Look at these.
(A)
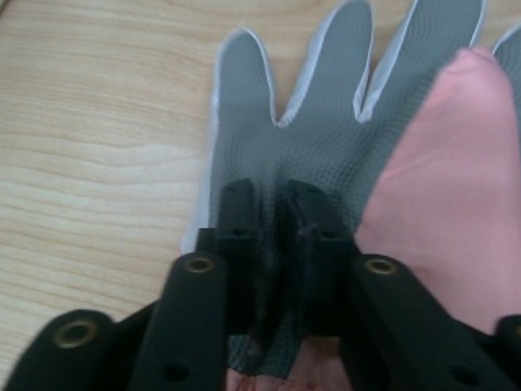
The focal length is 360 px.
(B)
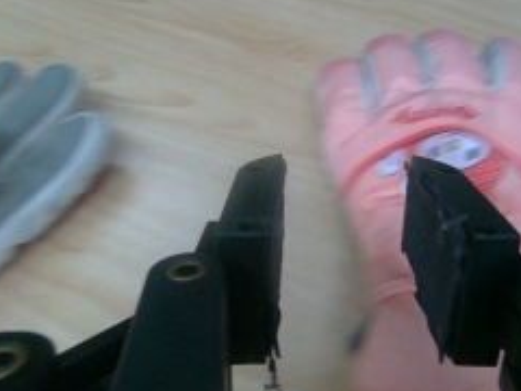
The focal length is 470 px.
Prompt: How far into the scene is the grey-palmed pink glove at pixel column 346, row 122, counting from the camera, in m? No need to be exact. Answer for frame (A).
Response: 0.14

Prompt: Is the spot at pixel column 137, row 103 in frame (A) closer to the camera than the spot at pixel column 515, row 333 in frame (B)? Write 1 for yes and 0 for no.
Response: 0

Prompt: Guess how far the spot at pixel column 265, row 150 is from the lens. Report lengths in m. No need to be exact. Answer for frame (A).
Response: 0.13

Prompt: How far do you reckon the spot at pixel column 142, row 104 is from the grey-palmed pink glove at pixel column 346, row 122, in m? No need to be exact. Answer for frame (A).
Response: 0.10

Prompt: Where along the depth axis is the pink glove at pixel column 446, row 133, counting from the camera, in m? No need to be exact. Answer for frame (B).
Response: 0.19

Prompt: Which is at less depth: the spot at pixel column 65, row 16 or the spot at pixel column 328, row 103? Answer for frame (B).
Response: spot at pixel column 328, row 103

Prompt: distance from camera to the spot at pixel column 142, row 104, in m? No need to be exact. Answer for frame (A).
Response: 0.17

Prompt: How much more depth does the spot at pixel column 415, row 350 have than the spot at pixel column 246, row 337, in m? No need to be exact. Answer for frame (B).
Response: 0.06

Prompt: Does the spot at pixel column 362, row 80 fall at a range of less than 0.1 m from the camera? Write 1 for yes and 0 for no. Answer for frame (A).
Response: 0

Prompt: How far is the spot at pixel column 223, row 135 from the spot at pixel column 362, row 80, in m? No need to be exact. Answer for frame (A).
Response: 0.06

